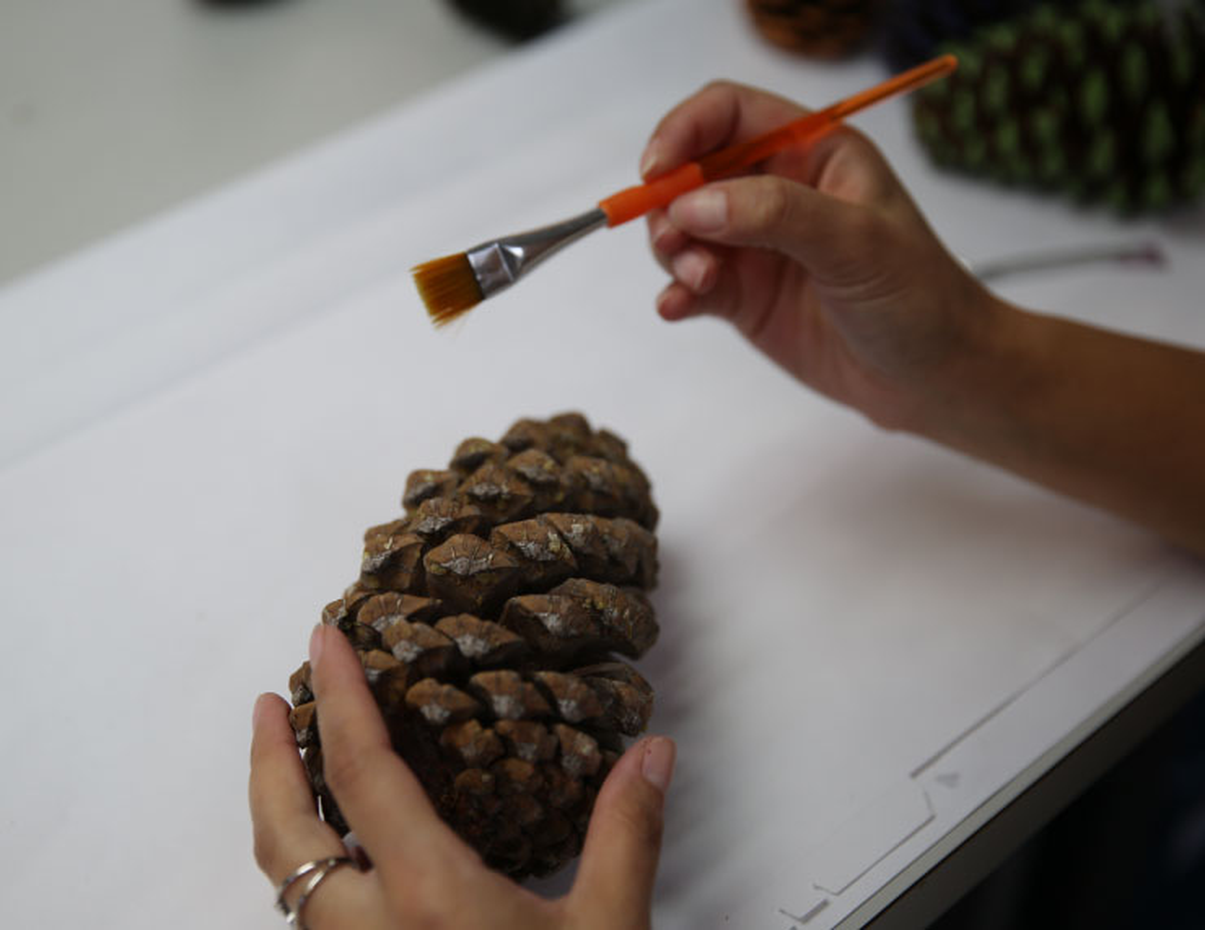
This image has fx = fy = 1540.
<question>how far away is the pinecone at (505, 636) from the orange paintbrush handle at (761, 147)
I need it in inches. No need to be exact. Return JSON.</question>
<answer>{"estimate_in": 7}</answer>
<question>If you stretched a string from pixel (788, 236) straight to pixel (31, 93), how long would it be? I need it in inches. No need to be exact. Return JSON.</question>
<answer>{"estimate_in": 14}</answer>
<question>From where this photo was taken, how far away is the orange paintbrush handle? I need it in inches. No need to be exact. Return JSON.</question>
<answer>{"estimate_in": 19}</answer>
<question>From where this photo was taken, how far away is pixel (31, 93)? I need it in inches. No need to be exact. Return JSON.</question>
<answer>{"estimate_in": 25}</answer>
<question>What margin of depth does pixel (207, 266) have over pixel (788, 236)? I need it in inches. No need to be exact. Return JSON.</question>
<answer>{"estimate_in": 5}</answer>
